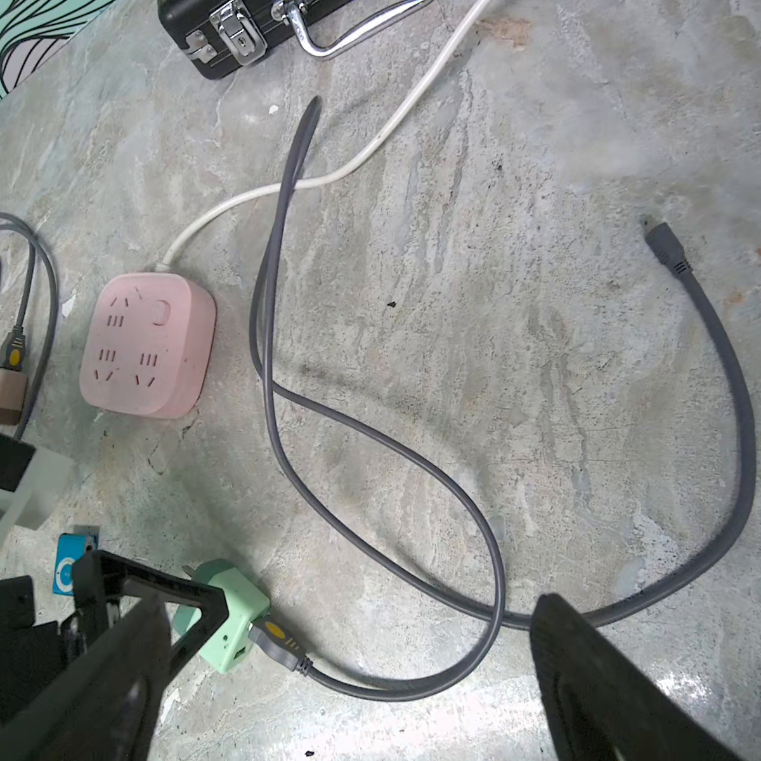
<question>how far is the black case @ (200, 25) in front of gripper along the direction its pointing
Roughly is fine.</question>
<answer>34cm</answer>
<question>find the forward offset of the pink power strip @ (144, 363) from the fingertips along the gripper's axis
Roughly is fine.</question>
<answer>21cm</answer>
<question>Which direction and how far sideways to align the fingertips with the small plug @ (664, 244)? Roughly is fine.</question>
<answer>Right by 16cm</answer>
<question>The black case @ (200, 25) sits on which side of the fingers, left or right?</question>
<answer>Left</answer>
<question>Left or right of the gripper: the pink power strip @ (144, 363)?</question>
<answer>Left</answer>
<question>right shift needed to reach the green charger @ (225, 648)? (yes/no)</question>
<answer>No</answer>
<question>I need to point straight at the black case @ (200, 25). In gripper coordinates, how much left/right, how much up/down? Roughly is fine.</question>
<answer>Left by 11cm / up by 17cm</answer>
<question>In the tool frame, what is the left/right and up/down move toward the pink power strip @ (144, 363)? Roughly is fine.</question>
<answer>Left by 14cm / down by 4cm</answer>
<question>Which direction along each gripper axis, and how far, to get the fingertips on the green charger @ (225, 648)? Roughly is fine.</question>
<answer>Left by 7cm / down by 16cm / forward by 9cm</answer>
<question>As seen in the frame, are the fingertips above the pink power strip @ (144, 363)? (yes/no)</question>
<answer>No</answer>
